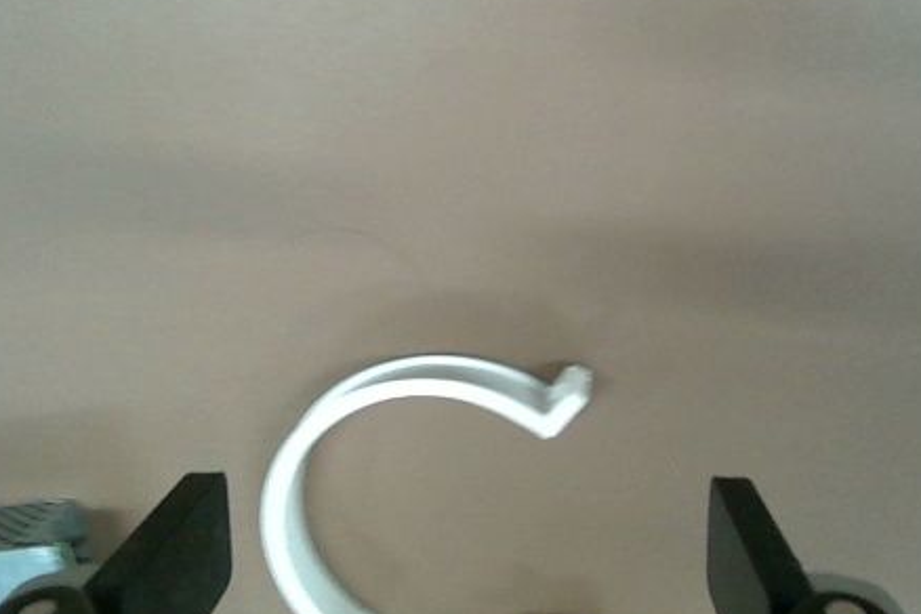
Sideways adjustment for the white curved clip at (539, 404) (m)? Roughly is fine.

right by 0.02

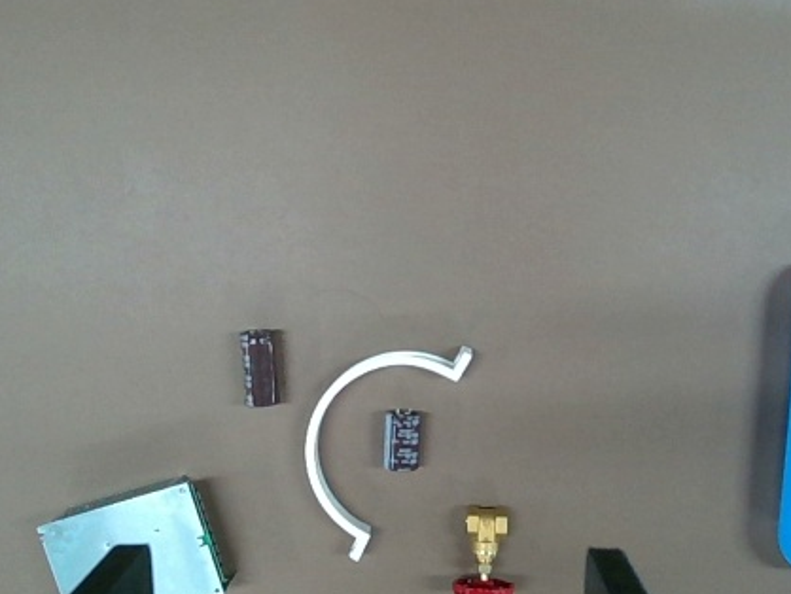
Sideways adjustment for the small dark electrolytic capacitor at (260, 345) (m)? Roughly is fine.

left by 0.12

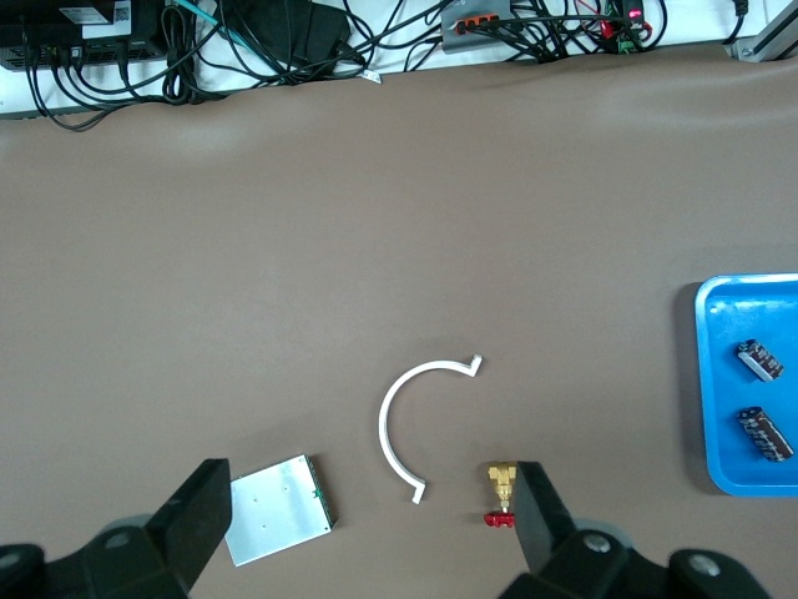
Sideways adjustment for the white curved clip at (444, 365) (m)? Roughly is fine.

right by 0.06

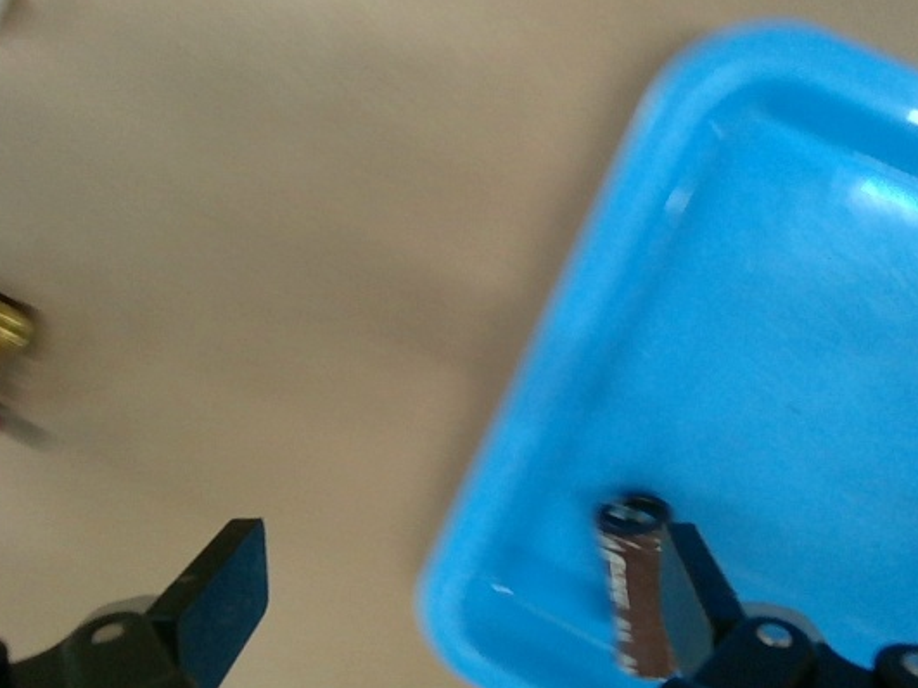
Sideways adjustment for the shallow bright blue plastic tray at (794, 341) (m)? Roughly is fine.

right by 0.11

